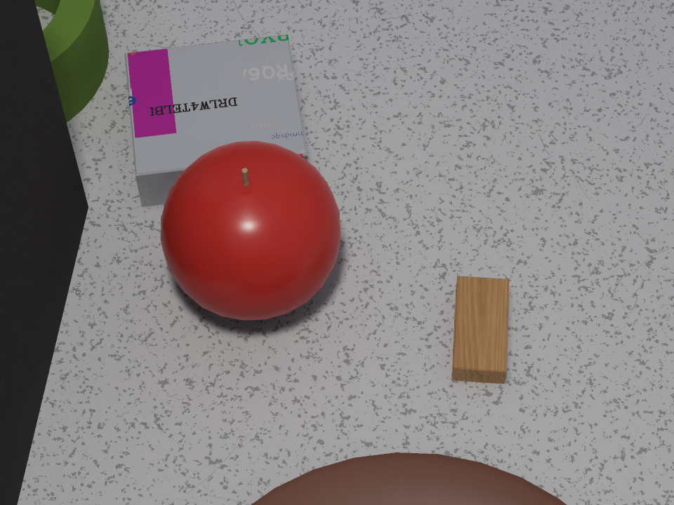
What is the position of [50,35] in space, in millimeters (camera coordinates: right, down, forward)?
(-136, -103, 753)

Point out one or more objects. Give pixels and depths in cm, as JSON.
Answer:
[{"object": "block", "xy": [480, 330], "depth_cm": 70.7}]

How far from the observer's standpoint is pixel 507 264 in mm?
740

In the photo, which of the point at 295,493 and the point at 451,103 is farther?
the point at 451,103

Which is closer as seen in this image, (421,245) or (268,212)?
(268,212)

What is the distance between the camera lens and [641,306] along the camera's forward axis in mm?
727

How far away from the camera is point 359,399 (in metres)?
0.703

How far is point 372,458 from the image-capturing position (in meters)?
0.672

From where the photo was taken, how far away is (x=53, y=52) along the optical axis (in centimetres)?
74.8

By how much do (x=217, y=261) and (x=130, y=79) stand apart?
137 millimetres

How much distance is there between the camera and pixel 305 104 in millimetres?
790

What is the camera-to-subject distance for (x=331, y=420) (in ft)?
2.290

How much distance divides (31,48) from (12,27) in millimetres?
29

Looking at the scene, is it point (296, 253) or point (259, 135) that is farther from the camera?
point (259, 135)

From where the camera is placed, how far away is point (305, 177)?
0.686 m

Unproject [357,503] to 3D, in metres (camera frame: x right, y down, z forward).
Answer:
(0.009, 0.105, 0.664)

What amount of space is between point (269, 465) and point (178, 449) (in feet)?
0.134

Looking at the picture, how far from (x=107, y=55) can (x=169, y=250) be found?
0.159 metres
